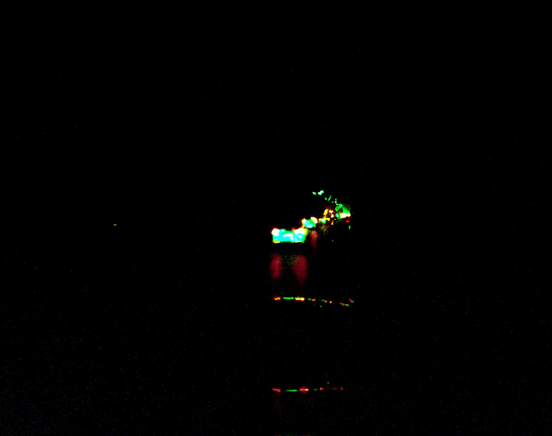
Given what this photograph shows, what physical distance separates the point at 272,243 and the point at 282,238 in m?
0.54

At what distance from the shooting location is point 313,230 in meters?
24.8

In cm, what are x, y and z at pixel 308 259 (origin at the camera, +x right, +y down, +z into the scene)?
(104, 156, 766)

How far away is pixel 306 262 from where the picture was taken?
278 inches

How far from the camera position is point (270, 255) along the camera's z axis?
27.5 ft

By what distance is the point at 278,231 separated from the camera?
9.91 m

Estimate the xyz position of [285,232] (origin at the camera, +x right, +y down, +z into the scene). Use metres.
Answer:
(0.25, 0.74, 9.86)

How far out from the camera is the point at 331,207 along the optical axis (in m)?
59.5

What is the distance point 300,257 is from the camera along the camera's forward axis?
8.05m

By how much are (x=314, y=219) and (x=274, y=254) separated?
1642cm

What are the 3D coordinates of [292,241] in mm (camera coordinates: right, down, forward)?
(581, 1175, 9749)

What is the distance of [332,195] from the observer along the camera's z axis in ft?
195

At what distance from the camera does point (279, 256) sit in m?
8.19

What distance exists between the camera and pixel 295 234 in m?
9.84
